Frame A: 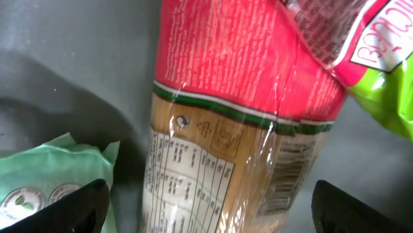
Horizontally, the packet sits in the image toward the right.
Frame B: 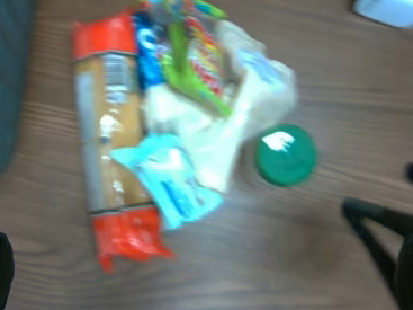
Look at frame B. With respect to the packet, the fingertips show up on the right side of the frame.
